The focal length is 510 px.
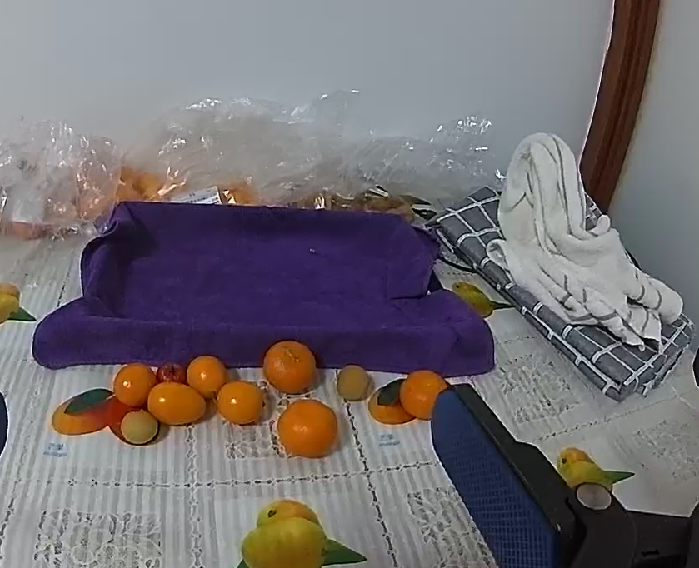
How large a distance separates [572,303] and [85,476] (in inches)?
18.54

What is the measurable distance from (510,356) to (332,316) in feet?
0.594

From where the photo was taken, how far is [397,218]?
0.601m

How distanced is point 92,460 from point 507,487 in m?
0.313

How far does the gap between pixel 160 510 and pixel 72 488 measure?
0.062 meters

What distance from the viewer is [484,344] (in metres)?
0.464

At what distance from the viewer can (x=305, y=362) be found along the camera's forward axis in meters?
0.395

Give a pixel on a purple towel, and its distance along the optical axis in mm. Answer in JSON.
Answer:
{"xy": [262, 288], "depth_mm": 499}

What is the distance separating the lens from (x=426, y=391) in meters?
0.400

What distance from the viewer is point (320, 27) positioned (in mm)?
580

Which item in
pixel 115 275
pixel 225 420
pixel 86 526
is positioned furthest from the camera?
pixel 115 275

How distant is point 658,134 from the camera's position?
0.679 meters

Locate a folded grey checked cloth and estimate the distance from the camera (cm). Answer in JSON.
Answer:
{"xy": [586, 346], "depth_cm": 47.5}

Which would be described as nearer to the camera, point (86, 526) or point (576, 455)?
point (86, 526)

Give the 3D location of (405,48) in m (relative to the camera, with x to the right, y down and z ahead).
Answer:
(0.085, -0.302, 0.624)

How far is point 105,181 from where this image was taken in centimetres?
52.0

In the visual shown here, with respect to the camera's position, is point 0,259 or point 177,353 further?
point 0,259

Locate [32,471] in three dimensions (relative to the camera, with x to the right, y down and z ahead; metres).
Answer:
(-0.207, 0.136, 0.287)

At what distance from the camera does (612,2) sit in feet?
2.146
